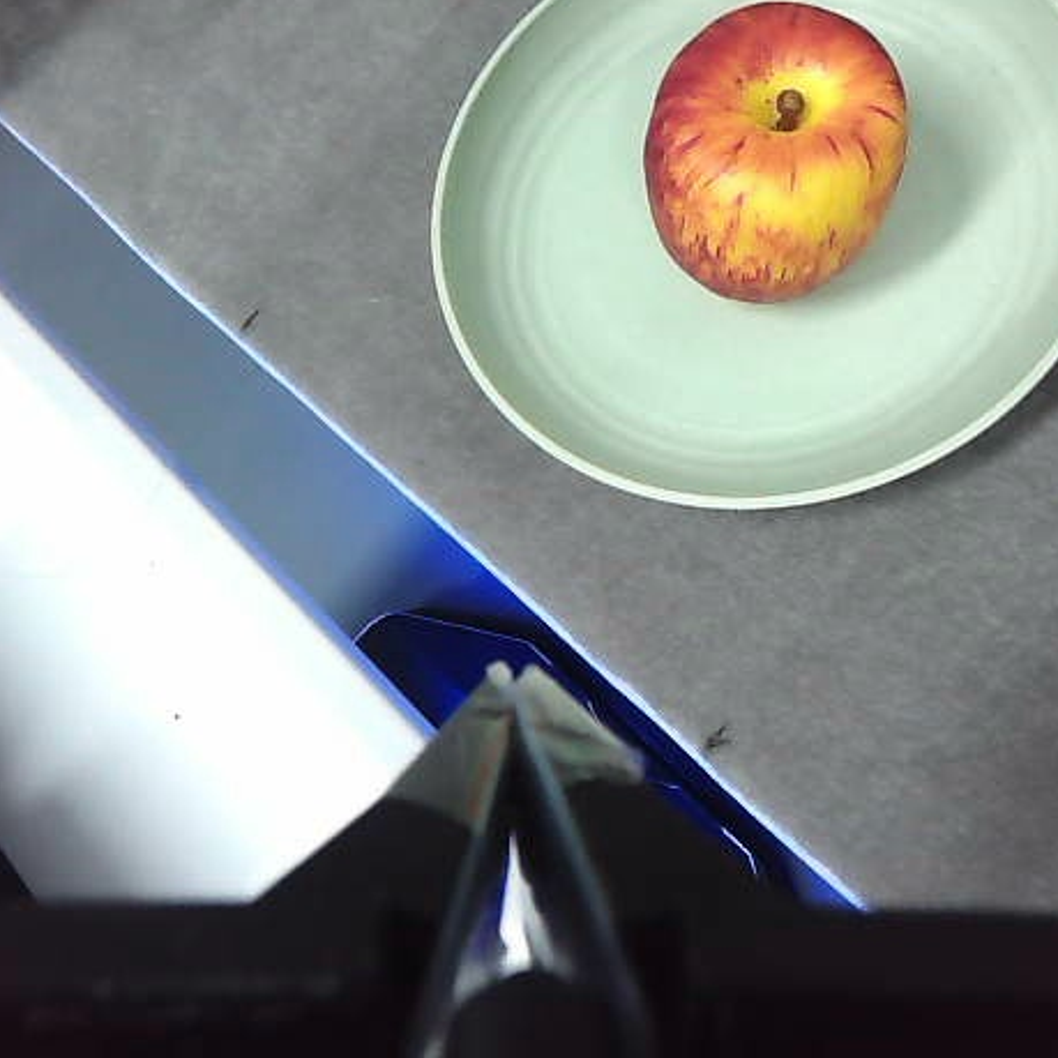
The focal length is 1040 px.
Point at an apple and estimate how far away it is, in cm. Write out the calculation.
Pixel: (777, 134)
Endpoints: (654, 112), (892, 191)
Apparent span = √((892 − 654)² + (191 − 112)²) = 251 px
True span ≈ 6.5 cm
Depth = focal length × true span ÷ apparent span = 1040 × 6.5 ÷ 251 = 26.9 cm
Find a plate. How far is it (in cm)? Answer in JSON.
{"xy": [685, 395], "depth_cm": 32.2}
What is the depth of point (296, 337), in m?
0.37
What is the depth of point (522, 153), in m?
0.35
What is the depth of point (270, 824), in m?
0.34
